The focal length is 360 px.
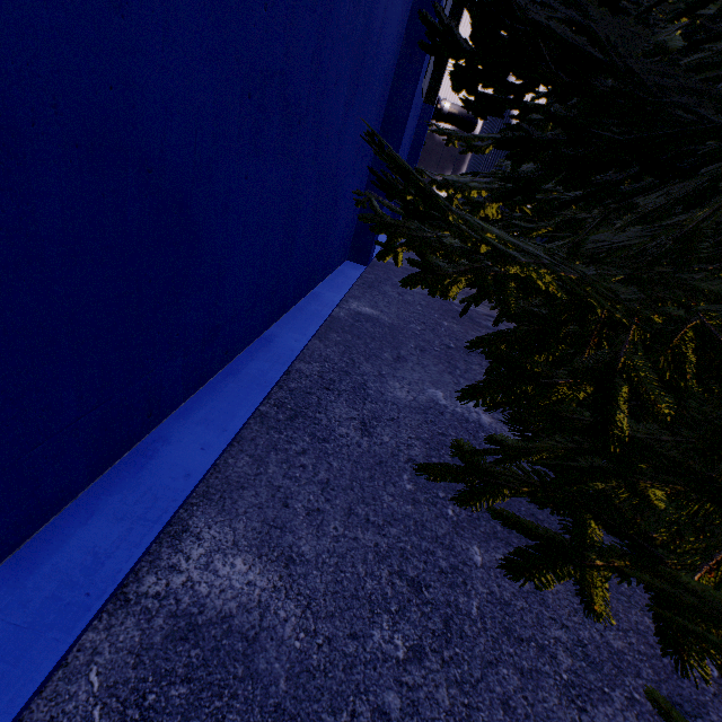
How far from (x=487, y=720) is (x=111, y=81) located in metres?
3.15

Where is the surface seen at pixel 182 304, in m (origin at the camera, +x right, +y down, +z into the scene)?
(-1.18, -0.38, 2.38)

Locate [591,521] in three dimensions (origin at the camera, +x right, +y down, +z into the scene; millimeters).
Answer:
(1119, 780, 1751)

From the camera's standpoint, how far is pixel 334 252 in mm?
6844

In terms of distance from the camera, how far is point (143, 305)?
201cm

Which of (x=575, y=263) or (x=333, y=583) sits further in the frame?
(x=575, y=263)

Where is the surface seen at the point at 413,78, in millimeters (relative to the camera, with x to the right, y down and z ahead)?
(1010, -5440, 6949)

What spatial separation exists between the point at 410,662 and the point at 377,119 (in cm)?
785

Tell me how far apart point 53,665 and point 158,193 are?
2.09 m

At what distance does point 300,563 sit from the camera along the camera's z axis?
6.72 ft

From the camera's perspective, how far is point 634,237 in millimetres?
2852

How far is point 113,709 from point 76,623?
371mm

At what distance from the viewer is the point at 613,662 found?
2.04 metres

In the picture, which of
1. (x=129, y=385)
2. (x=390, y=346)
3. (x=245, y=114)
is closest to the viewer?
(x=129, y=385)

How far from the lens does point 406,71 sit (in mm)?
6922

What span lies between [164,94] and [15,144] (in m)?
0.78

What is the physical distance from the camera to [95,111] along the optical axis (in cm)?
138

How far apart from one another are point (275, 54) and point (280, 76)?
0.16m

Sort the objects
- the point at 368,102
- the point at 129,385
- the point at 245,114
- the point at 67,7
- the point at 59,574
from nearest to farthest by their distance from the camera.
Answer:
1. the point at 67,7
2. the point at 59,574
3. the point at 129,385
4. the point at 245,114
5. the point at 368,102

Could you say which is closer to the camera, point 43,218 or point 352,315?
point 43,218

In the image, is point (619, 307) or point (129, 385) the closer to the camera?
point (619, 307)

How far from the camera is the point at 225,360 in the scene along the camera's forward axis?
3375 millimetres

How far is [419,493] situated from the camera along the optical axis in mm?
2762
